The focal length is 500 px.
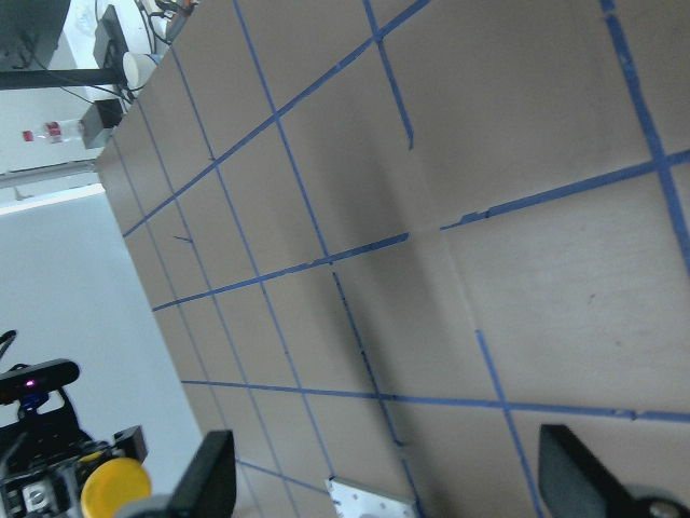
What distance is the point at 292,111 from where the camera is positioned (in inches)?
29.12

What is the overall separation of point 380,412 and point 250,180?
0.45 m

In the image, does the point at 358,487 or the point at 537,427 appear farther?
the point at 358,487

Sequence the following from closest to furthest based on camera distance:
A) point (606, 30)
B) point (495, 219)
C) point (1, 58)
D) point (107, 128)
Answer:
point (606, 30), point (495, 219), point (1, 58), point (107, 128)

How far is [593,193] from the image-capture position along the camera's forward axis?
0.46m

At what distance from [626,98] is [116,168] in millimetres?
1260

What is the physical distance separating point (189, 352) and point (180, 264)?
0.29 metres

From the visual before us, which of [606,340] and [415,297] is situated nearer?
[606,340]

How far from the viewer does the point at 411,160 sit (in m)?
0.61

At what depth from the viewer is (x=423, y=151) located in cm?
59.2

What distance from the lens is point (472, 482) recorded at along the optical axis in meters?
0.71

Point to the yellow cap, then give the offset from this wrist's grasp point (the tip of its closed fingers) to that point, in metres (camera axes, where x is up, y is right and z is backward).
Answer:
[108,486], offset (-0.085, -0.163, -0.156)

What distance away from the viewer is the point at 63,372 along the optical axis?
46.3cm

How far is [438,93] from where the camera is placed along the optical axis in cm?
55.0

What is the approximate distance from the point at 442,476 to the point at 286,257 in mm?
434

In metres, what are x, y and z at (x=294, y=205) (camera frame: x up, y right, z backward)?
(0.089, -0.083, -0.812)

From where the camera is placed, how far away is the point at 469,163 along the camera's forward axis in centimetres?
55.0

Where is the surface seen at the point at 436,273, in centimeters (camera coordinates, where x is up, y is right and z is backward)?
(-1.6, 11.4, -63.6)
